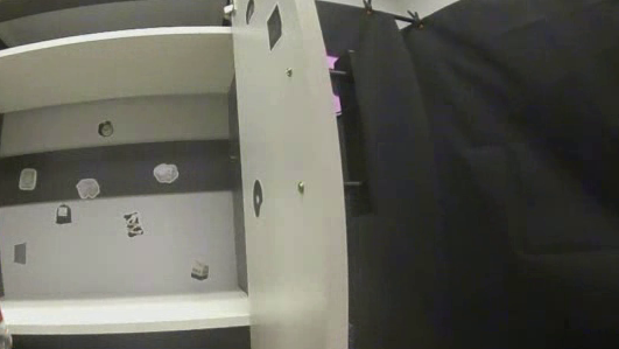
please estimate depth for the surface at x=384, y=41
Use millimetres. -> Approx. 1207 millimetres.
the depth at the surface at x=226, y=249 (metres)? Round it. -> Approx. 0.74 metres.
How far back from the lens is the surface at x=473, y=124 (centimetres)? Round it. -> Approx. 111 centimetres.
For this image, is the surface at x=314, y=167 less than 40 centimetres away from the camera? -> Yes.
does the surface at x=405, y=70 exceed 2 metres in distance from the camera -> No.
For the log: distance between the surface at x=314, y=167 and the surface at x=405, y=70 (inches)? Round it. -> Approx. 42 inches.
